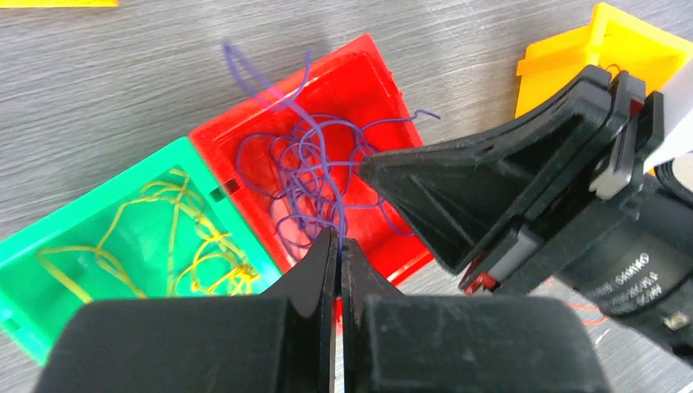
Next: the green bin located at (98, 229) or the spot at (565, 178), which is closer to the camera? The spot at (565, 178)
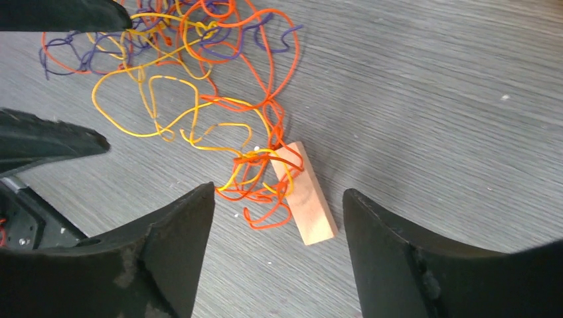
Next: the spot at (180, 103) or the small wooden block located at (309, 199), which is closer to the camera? The small wooden block located at (309, 199)
